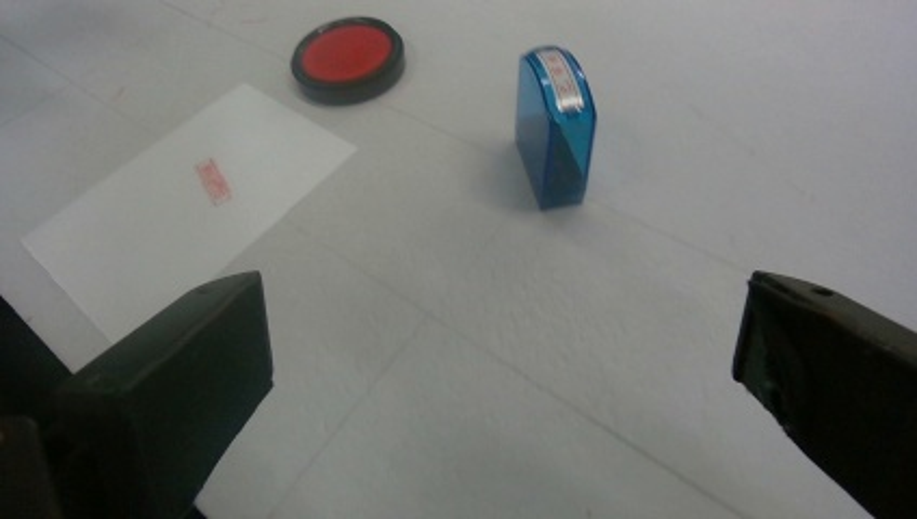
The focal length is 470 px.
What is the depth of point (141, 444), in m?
0.057
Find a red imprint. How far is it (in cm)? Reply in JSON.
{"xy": [210, 178], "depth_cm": 25.4}
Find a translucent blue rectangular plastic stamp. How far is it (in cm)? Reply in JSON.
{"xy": [554, 111], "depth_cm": 18.4}
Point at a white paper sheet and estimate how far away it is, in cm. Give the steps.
Location: (150, 232)
Endpoints: (67, 293), (308, 121)
Apparent size = √((308 − 67)² + (293 − 121)²) = 296 px
Physical size ≈ 14.7 cm
Distance = focal length × physical size ÷ apparent size = 470 × 14.7 ÷ 296 = 23.3 cm
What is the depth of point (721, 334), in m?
0.185
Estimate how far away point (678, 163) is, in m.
0.233
